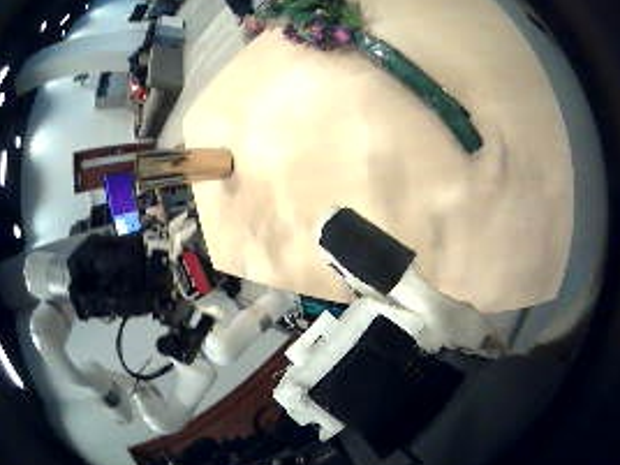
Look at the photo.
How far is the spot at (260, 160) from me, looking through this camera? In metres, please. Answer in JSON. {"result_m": 0.43}
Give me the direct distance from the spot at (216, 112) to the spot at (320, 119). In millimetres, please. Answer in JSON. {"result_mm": 416}
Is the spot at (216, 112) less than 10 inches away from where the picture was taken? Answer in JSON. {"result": false}
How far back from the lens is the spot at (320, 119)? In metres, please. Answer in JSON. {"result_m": 0.32}
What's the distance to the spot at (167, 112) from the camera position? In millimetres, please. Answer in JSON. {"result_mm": 1979}
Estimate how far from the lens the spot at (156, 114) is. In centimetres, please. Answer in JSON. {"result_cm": 184}
